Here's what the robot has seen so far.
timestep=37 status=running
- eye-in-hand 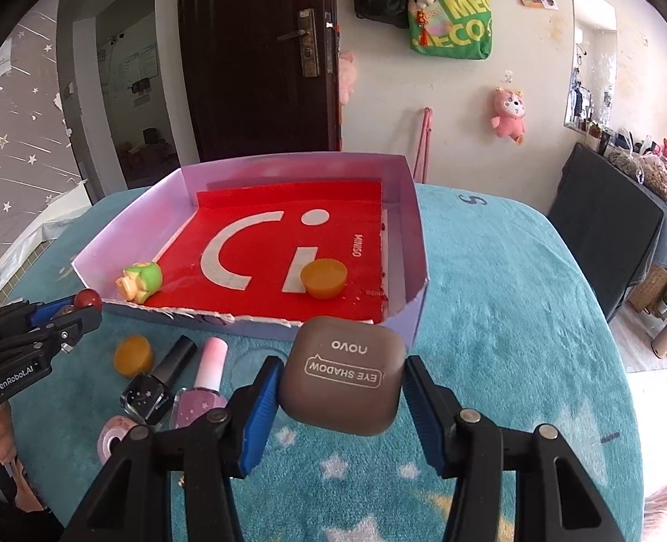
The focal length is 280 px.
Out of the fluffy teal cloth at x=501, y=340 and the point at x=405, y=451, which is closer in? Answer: The point at x=405, y=451.
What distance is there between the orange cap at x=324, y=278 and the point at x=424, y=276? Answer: 0.090 m.
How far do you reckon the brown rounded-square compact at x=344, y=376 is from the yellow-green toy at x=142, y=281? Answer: 0.208 m.
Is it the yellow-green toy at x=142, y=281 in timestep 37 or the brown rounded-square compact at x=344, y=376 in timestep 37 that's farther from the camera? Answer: The yellow-green toy.
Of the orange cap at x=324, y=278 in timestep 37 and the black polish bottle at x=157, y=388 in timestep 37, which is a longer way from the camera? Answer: The orange cap.
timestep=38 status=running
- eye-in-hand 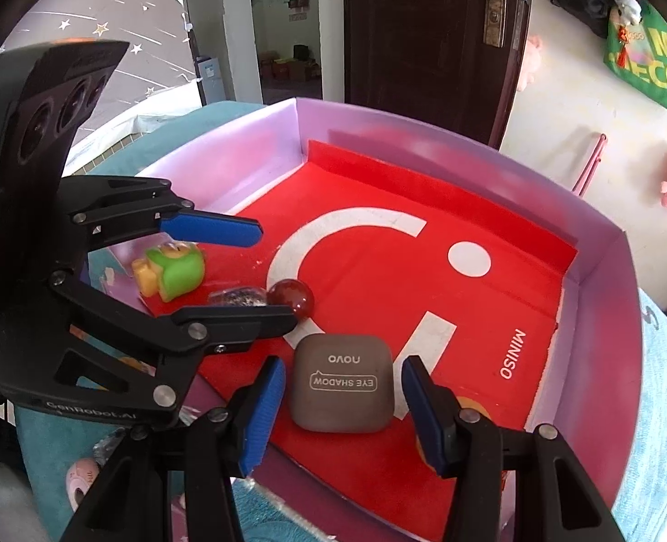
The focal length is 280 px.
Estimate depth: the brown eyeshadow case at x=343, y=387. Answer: 0.114 m.
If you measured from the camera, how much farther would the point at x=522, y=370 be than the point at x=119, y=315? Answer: 0.056 m.
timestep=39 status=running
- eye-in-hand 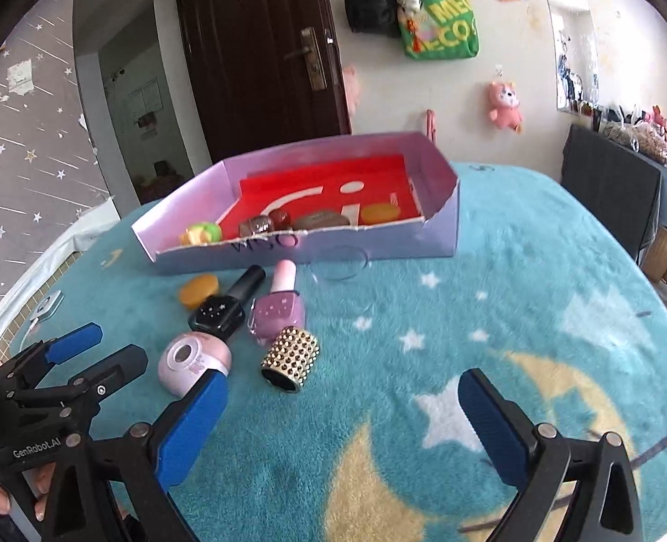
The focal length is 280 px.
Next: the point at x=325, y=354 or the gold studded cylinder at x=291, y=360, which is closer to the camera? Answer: The gold studded cylinder at x=291, y=360.
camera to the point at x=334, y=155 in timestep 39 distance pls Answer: 0.379 m.
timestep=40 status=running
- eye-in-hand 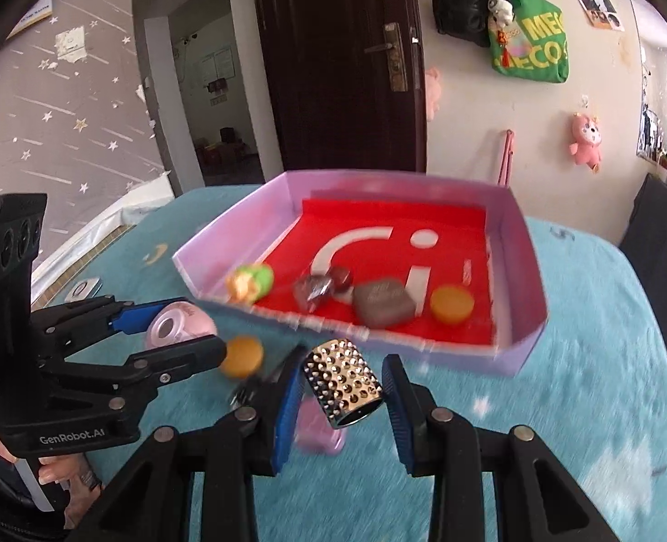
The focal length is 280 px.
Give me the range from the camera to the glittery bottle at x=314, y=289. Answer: 0.239 m.
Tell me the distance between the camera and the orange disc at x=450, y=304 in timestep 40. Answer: 0.211 m.
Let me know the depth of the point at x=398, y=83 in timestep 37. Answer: 0.956 m.
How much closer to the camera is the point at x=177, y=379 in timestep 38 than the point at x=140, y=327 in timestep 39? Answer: 0.139 m.
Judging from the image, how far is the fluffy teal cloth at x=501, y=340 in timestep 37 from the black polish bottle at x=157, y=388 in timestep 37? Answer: 0.250 m.
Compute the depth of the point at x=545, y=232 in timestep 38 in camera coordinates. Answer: 0.157 m.
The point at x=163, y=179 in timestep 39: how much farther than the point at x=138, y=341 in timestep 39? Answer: 3.342 m.
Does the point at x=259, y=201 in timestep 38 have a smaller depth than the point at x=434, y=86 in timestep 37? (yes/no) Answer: Yes.
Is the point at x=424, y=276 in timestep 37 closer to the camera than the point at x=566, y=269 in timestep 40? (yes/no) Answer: Yes.
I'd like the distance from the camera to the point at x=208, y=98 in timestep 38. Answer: 1.701 m.
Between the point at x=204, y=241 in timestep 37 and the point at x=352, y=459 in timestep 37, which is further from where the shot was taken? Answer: The point at x=204, y=241 in timestep 37.
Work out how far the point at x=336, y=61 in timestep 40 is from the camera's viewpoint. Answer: 0.847 m.
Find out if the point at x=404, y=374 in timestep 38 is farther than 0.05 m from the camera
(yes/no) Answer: Yes.
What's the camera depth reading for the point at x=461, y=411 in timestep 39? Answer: 0.114 m.
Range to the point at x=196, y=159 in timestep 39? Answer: 1.411 m.
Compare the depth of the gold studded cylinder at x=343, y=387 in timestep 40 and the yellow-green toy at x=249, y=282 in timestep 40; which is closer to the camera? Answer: The gold studded cylinder.
